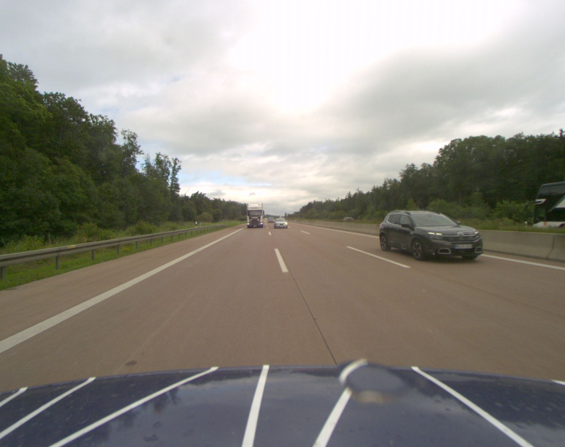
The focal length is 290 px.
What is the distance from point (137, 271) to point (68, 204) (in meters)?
38.0

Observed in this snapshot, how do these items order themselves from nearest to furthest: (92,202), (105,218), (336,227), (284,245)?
(284,245) < (336,227) < (92,202) < (105,218)

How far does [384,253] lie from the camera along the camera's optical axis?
12288 mm

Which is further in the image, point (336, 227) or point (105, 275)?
point (336, 227)

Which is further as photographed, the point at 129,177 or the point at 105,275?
the point at 129,177

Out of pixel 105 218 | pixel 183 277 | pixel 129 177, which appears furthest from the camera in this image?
pixel 129 177

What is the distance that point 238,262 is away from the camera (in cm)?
1104

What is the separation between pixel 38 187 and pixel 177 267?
1335 inches

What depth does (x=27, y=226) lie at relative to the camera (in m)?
32.9

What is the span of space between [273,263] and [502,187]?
312 feet

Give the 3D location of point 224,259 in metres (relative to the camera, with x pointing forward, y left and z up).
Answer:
(11.74, 2.45, -1.46)

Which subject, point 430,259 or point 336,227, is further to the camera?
point 336,227

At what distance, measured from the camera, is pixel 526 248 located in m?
10.3

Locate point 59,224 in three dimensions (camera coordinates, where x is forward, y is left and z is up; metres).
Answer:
(37.32, 30.29, -0.15)

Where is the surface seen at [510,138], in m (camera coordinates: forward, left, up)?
(81.98, -61.17, 22.79)

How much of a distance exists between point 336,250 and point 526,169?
8872 cm

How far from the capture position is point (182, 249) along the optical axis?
52.0ft

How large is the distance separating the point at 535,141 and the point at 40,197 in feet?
348

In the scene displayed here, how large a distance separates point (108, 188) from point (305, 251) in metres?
56.0

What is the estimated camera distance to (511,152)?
3282 inches

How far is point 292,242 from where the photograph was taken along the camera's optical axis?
743 inches

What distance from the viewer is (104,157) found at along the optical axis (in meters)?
60.0

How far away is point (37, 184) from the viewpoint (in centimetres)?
3343
